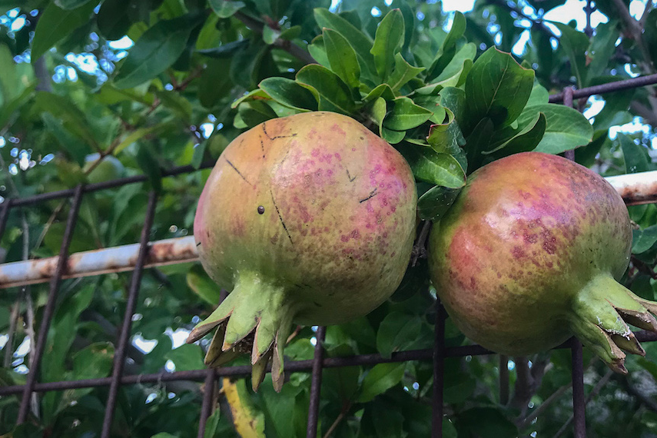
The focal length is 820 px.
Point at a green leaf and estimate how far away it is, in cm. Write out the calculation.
Location: (155, 51)
Edge pixels: (116, 87), (194, 16)
Apparent size = sqrt((194 - 116)^2 + (87 - 16)^2) = 105 px
Actual size: about 5.6 cm
Depth = focal length * actual size / apparent size = 820 * 5.6 / 105 = 43.7 cm
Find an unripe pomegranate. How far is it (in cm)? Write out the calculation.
Location: (300, 233)
Edge pixels: (218, 364), (366, 131)
Apparent size = sqrt((366 - 218)^2 + (364 - 131)^2) = 276 px
Actual size: about 10.2 cm
Depth = focal length * actual size / apparent size = 820 * 10.2 / 276 = 30.3 cm
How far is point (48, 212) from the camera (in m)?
0.589
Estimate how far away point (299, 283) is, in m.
0.301
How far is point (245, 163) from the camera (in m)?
0.311
